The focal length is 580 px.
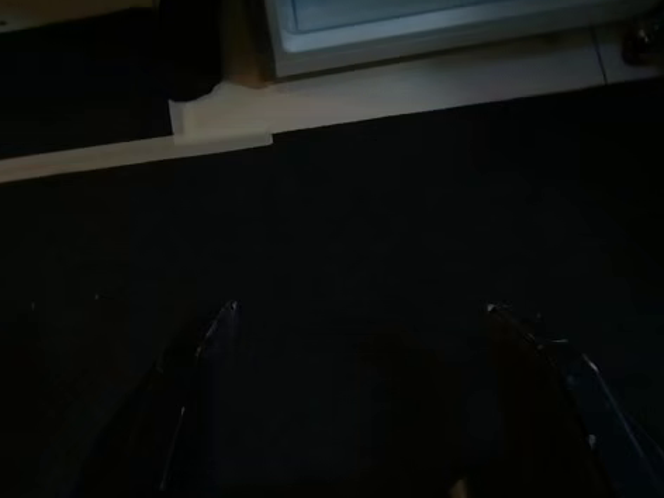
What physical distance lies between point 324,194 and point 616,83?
0.320 metres

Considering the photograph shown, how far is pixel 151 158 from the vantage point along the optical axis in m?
0.567

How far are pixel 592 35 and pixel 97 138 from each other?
51.9 centimetres

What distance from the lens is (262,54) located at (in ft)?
1.732

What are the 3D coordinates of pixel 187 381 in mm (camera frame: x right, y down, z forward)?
(-21, 19, 81)

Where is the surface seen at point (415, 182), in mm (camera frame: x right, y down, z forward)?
(82, -66, 570)

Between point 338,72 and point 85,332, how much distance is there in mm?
359

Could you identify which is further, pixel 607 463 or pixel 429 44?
pixel 429 44

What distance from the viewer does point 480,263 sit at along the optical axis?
1.827 ft

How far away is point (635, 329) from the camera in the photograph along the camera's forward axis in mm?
546

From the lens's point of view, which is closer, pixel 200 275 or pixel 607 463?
pixel 607 463

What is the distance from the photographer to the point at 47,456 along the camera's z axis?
0.517 m

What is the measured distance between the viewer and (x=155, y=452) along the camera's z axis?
0.069 meters

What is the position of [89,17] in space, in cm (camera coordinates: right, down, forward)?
(-25.4, -24.2, 59.0)

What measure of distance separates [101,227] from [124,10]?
0.760ft

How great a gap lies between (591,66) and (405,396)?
384 millimetres

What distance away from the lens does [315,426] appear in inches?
20.66

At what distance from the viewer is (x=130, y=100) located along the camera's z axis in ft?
1.889

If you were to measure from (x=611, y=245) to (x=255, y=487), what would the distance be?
0.408 m

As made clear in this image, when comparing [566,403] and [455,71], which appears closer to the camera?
[566,403]

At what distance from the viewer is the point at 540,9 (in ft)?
1.753
